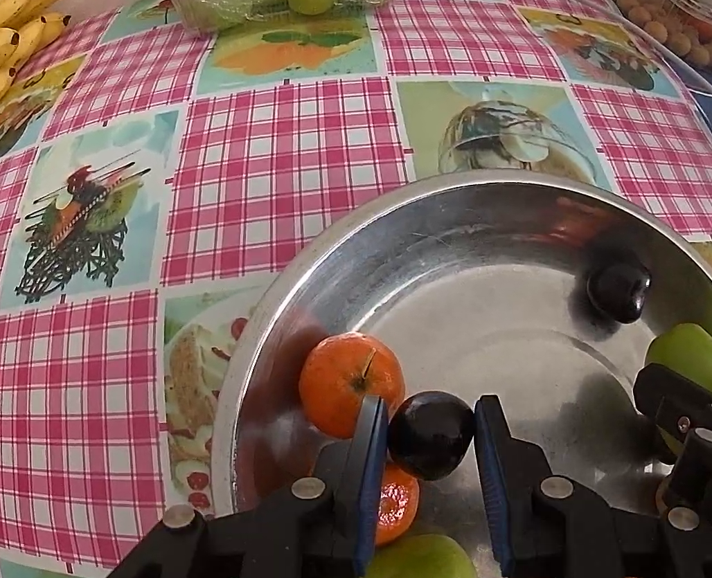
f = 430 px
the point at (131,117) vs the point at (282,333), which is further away The point at (131,117)
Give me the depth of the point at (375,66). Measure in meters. 0.239 m
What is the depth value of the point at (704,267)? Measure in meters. 0.145 m
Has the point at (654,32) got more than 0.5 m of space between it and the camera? No
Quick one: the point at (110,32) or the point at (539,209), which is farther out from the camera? The point at (110,32)
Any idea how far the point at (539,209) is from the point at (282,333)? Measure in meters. 0.117 m
